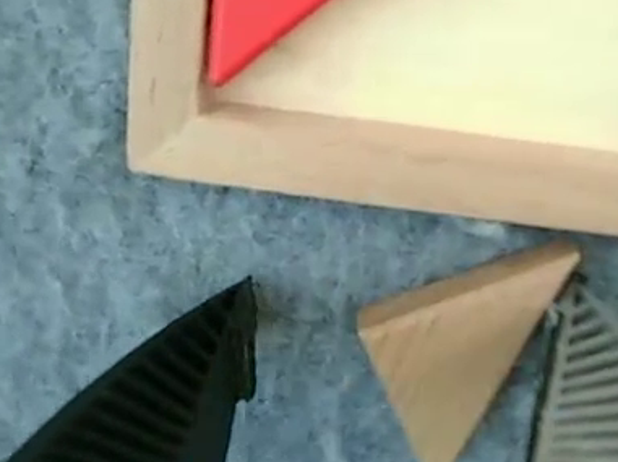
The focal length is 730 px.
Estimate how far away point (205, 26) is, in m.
0.096
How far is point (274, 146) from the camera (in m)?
0.100
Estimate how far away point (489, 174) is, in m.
0.100
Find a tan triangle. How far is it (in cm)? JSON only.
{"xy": [443, 342], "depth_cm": 11.4}
